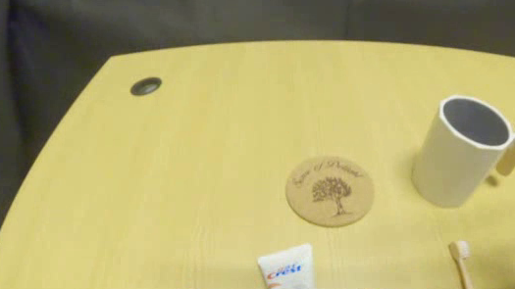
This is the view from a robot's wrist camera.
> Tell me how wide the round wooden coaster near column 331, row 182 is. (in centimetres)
roughly 10.0 centimetres
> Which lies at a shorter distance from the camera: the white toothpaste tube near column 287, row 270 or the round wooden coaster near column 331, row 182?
The white toothpaste tube is nearer the lens.
